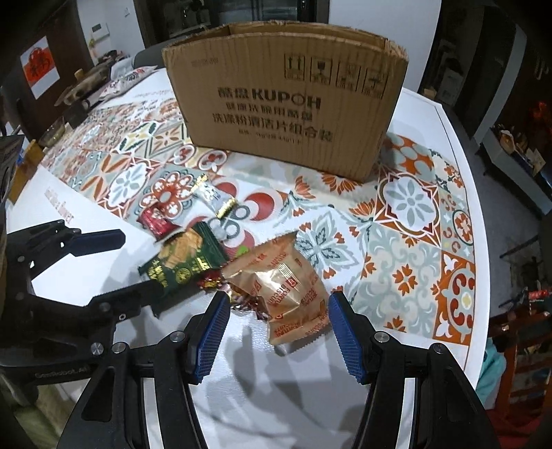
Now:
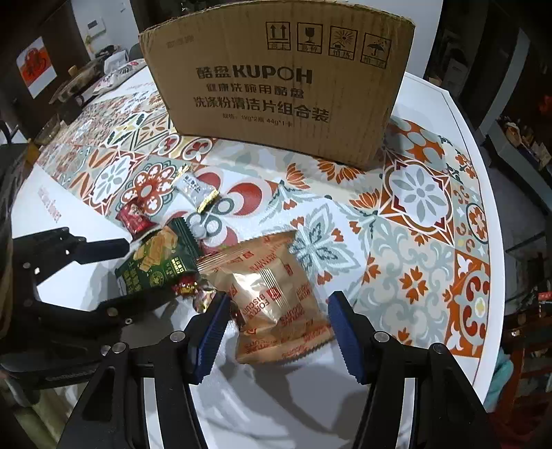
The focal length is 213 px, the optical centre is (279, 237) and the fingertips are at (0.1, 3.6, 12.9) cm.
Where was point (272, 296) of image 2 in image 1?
[291, 284]
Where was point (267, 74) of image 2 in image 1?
[282, 99]
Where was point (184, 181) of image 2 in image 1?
[203, 189]
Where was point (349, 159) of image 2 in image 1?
[349, 173]
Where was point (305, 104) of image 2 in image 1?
[313, 126]
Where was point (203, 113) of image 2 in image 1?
[220, 128]
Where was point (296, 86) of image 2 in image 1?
[306, 110]
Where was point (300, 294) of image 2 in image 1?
[311, 279]
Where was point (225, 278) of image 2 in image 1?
[249, 276]
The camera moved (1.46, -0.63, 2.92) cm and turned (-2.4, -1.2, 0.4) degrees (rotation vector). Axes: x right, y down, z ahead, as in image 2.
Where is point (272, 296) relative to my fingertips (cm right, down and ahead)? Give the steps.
In image 1: (291, 284)
Lens distortion: small
With the camera's turn undone = (291, 284) rotated by (2.4, 1.2, -0.4) degrees = (296, 275)
Parallax in x = 296 − 272 = 24 px
Pixels from centre = 296 − 279 = 17 px
Depth = (focal length × move right − pixels from centre × move ahead) / parallax = (213 × 1.46 − 17 × 2.92) / 24 = (310.98 − 49.64) / 24 = 261.34 / 24 = 10.9 cm
Right of the camera = (x − centre x) × depth / focal length = (272 − 279) × 10.9 / 213 = -0.4 cm
Down from the camera = (y − centre y) × depth / focal length = (296 − 237) × 10.9 / 213 = 3.0 cm
From the fingertips = (right, down, depth) − fingertips = (-0.4, 3.0, 10.9) − (0.1, 3.6, 12.9) = (-0.5, -0.6, -2.0) cm
Between the fingers? maybe
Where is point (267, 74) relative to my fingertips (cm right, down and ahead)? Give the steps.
In image 1: (282, 99)
Lens distortion: too large to triangulate
Depth ≈ 12.8 cm
Right of the camera ≈ -0.9 cm
Down from the camera ≈ -12.5 cm
From the fingertips = (right, down, depth) − fingertips = (-0.9, -12.5, 12.8) − (0.1, 3.6, 12.9) = (-1.0, -16.1, -0.1) cm
Between the fingers? no
